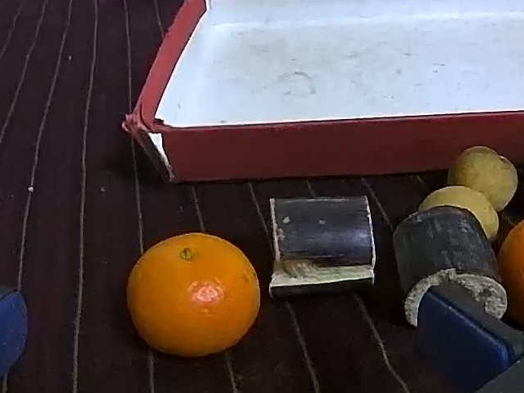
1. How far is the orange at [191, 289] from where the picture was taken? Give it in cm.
17.6 centimeters
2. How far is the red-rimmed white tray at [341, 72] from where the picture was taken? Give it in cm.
34.0 centimeters
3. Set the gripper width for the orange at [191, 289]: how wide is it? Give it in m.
0.040 meters
